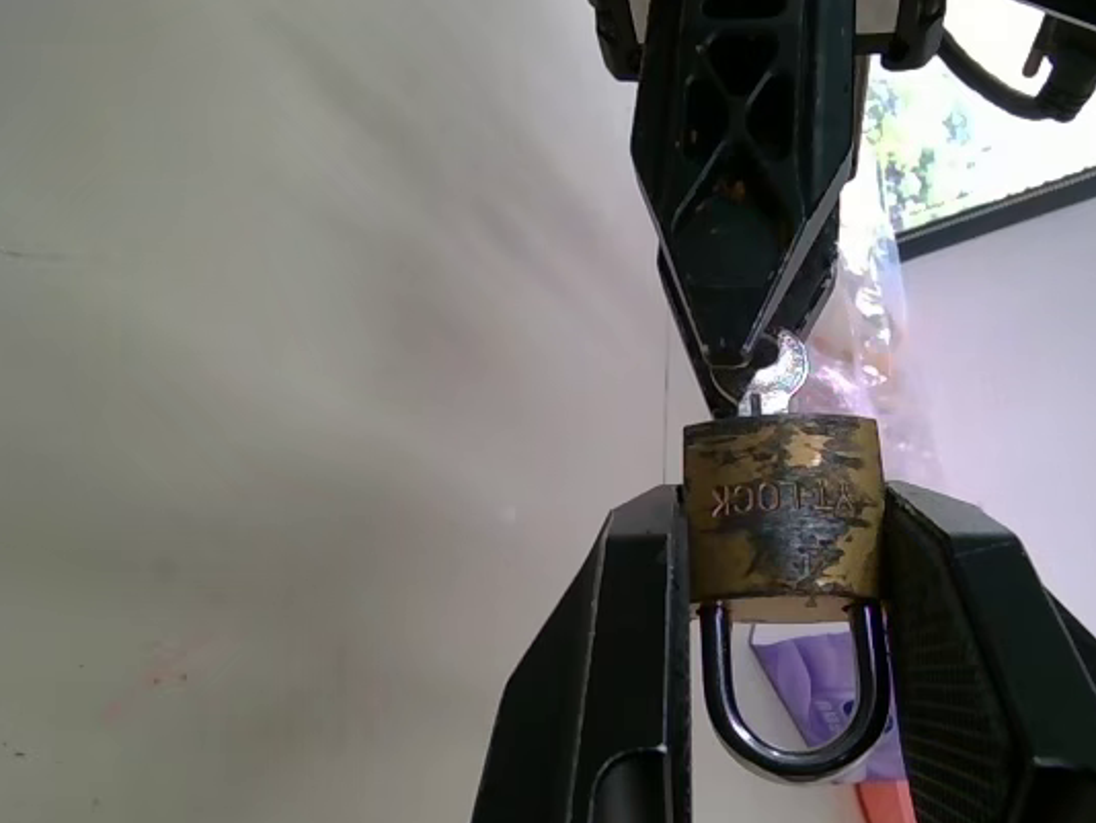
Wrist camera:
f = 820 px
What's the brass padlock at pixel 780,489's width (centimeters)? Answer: The brass padlock at pixel 780,489: about 2.2 cm.
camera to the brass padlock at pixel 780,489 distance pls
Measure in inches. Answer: 3.6 in from the camera.
